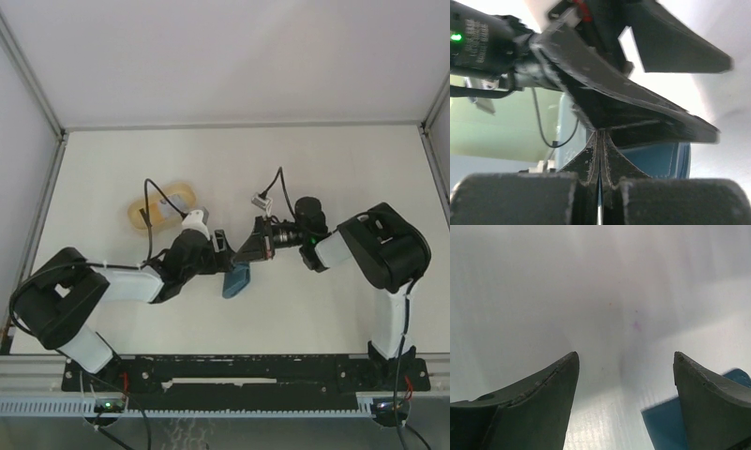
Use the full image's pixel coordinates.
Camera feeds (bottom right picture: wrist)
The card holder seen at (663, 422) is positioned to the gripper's right.
